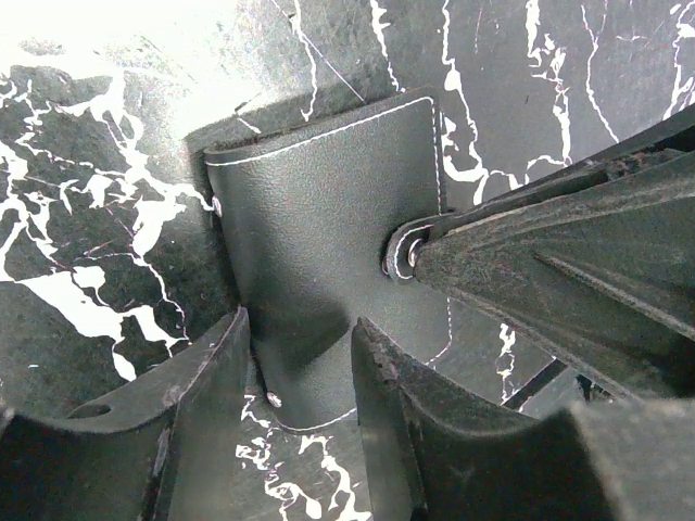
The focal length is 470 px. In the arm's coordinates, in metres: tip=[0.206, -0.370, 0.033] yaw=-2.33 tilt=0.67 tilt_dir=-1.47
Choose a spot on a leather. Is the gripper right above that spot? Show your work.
Leather: at (320, 187)
Where the gripper would land: (296, 320)
Offset right in the picture ≈ 0.006 m
Offset up in the picture ≈ 0.043 m
Picture right, in the arm's axes = (cos(yaw), sin(yaw)) = (cos(-2.33), sin(-2.33)) = (-0.688, -0.725)
Picture up, in the arm's axes = (-sin(yaw), cos(yaw)) = (0.725, -0.688)
Move = offset right * picture right + offset up * picture up = 0.006 * (-0.688, -0.725) + 0.043 * (0.725, -0.688) = (0.027, -0.034) m
New position = tip + move = (0.206, -0.370) + (0.027, -0.034) = (0.233, -0.404) m
Distance to move = sqrt(0.027^2 + (-0.034)^2) = 0.043 m
Lined up (within 0.02 m)? 0.043 >= 0.02, so no
